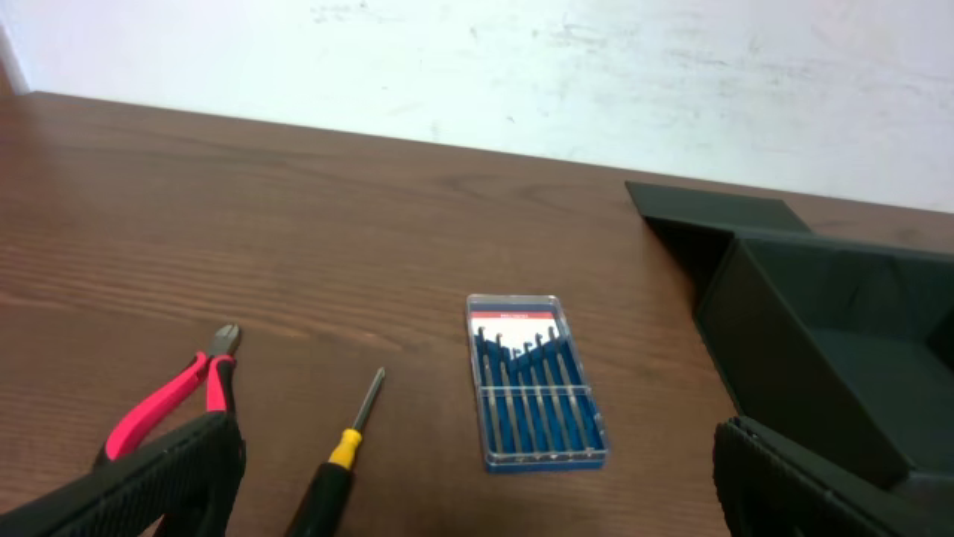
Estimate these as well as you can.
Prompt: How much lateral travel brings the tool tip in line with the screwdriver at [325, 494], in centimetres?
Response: left 7.3

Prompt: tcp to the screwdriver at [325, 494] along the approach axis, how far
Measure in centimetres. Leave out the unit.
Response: 8.6

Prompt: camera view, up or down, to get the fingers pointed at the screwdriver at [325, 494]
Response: down

